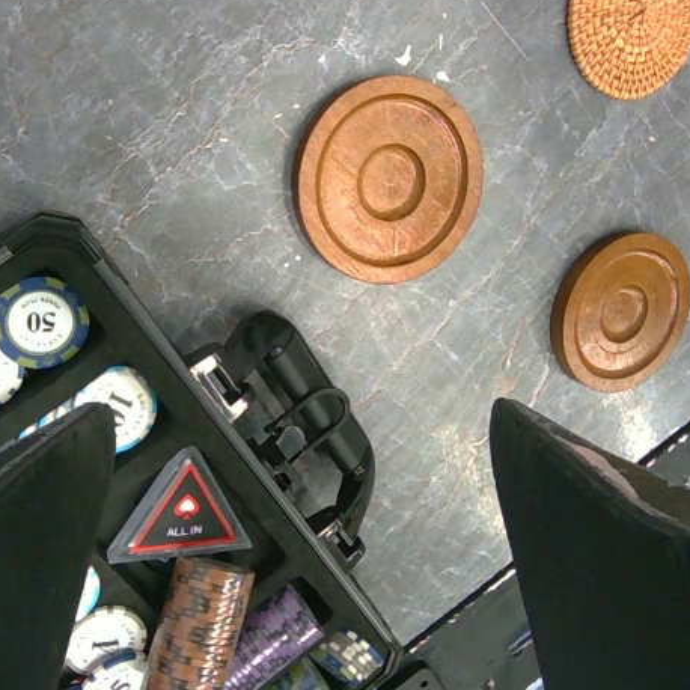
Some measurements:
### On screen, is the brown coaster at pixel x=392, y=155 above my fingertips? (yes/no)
Yes.

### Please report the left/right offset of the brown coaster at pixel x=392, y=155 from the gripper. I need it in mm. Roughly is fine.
Right: 49mm.

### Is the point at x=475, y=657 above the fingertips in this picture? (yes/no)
No.

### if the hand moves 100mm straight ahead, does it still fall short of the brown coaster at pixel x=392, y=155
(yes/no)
Yes.

